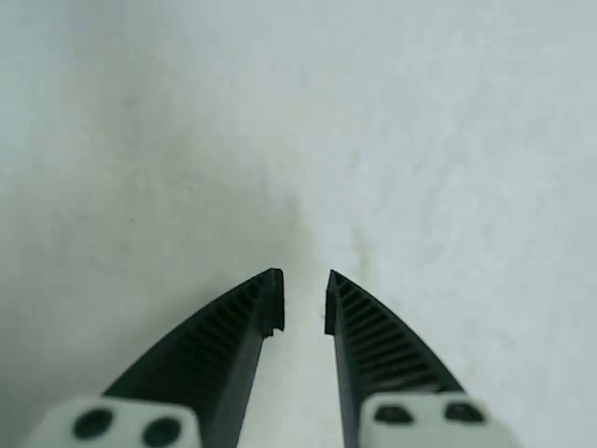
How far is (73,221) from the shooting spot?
0.502 ft

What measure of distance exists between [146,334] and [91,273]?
0.030 m

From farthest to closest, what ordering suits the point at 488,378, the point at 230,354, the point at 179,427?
the point at 488,378 → the point at 230,354 → the point at 179,427

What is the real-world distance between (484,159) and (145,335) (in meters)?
0.134

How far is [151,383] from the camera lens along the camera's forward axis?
0.086 metres

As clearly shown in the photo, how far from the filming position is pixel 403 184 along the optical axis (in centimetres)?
14.8

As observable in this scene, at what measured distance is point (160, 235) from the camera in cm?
15.2

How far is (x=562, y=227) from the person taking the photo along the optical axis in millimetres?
146

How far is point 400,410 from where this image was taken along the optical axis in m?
0.076

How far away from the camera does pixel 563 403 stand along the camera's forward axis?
14.4 centimetres

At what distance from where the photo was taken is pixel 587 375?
5.68 inches

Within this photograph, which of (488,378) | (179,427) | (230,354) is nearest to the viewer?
(179,427)

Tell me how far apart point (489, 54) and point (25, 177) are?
0.560 feet

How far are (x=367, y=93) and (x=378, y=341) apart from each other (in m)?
0.089

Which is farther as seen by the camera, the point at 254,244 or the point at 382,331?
the point at 254,244

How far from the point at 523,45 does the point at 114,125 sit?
147 millimetres

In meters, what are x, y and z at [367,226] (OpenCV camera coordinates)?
(0.026, 0.003, 0.149)

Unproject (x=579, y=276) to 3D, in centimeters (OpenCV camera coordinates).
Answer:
(9.8, 2.0, 14.5)

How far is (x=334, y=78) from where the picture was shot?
0.150m

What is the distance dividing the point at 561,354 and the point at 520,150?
0.071m

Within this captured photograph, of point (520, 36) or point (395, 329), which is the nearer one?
point (395, 329)

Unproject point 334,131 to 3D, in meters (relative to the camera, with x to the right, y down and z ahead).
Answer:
(0.015, -0.031, 0.150)
